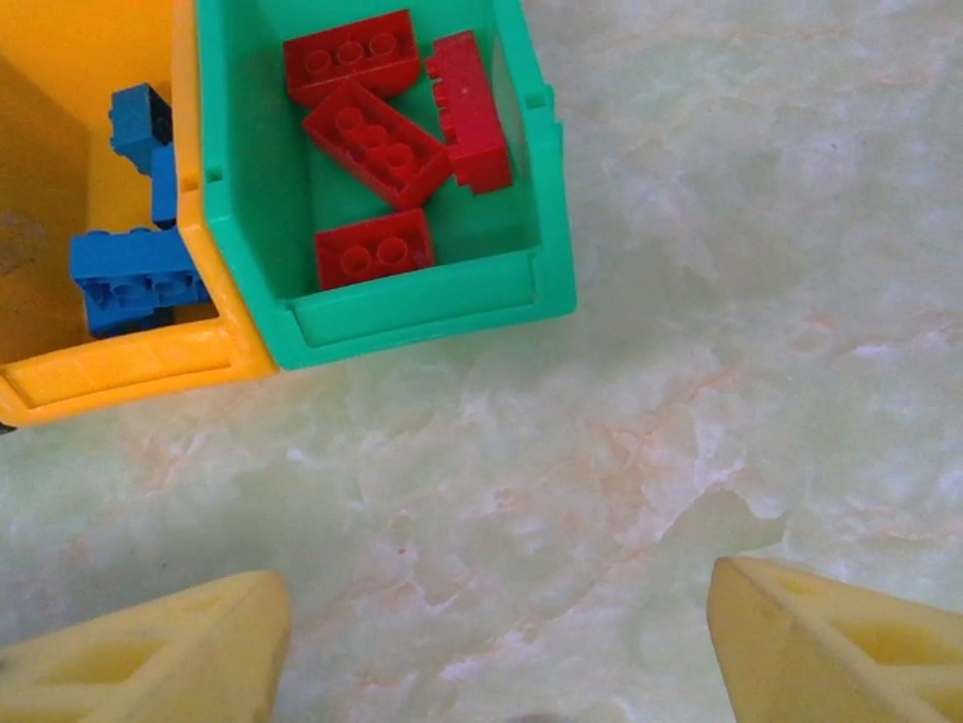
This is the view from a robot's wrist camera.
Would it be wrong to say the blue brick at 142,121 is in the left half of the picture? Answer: no
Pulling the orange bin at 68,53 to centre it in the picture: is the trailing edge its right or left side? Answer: left
